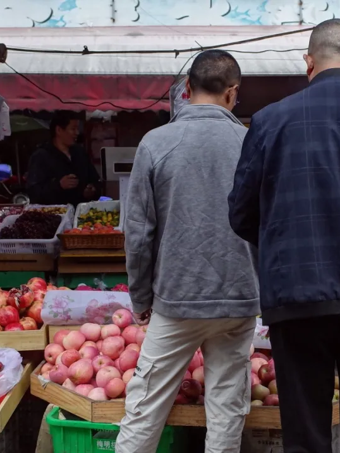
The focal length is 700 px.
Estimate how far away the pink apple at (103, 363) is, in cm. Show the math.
Edge pixels: (94, 369), (113, 361)
Real size ≈ 11.3 cm
Size in pixels = sqrt((113 - 94)^2 + (369 - 361)^2) = 21 px
Depth = focal length * real size / size in pixels = 700 * 11.3 / 21 = 376.7 cm
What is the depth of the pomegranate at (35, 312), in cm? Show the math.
Edge pixels: (37, 300), (37, 324)
Real size ≈ 14.7 cm
Size in pixels = 324 - 300 = 24 px
Depth = focal length * real size / size in pixels = 700 * 14.7 / 24 = 428.8 cm
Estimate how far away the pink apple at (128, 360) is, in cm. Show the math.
Edge pixels: (125, 349), (125, 371)
Real size ≈ 11.6 cm
Size in pixels = 371 - 349 = 22 px
Depth = focal length * real size / size in pixels = 700 * 11.6 / 22 = 369.1 cm
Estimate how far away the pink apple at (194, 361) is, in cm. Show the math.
Edge pixels: (200, 351), (189, 372)
Real size ≈ 12.4 cm
Size in pixels = sqrt((200 - 189)^2 + (372 - 351)^2) = 24 px
Depth = focal length * real size / size in pixels = 700 * 12.4 / 24 = 361.7 cm
